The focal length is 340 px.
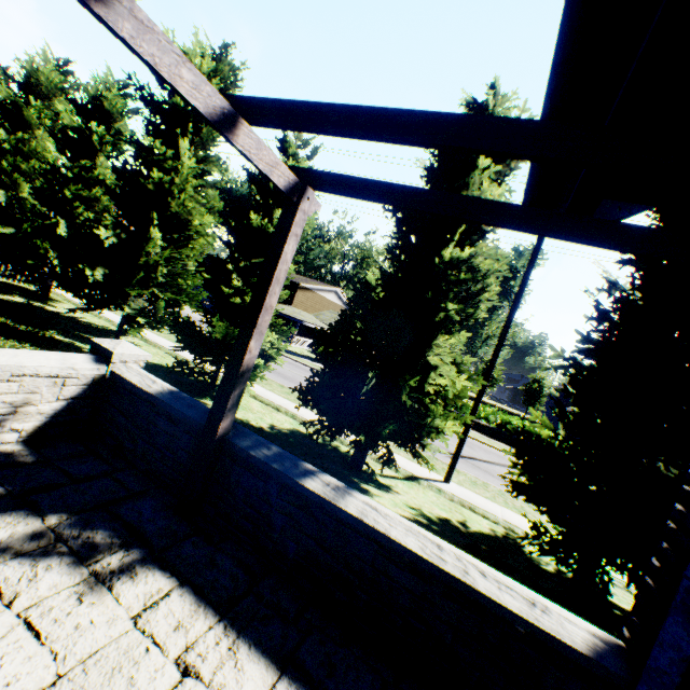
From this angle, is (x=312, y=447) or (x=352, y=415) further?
(x=312, y=447)

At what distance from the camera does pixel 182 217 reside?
13.2 metres

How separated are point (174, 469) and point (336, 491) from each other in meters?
1.64

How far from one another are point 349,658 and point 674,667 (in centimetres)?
174

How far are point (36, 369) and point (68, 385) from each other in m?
0.36

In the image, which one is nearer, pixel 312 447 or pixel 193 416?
pixel 193 416

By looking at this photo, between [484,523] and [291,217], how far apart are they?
31.3ft

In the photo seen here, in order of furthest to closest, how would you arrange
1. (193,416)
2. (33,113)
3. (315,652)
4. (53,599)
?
(33,113) → (193,416) → (315,652) → (53,599)

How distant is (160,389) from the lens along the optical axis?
3.48 m

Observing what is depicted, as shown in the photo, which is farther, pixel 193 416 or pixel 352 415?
pixel 352 415

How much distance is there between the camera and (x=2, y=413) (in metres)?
3.00

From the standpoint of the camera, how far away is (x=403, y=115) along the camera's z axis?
1.78m

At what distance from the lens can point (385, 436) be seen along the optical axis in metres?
7.57

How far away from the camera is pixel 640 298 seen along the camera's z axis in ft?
23.4

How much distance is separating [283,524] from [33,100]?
24.0 metres

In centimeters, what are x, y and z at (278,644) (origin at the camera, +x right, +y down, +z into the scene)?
(-42, 191, 220)

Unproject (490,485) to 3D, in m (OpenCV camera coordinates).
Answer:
(5.22, 5.07, 12.42)

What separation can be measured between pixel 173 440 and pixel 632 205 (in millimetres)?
4145

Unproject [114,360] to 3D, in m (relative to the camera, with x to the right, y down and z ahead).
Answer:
(-2.45, 0.17, 3.67)

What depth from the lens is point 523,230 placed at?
2.25m

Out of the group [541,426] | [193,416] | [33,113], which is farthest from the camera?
[33,113]

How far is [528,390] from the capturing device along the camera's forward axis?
50.6 meters

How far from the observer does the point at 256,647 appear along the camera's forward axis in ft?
6.97
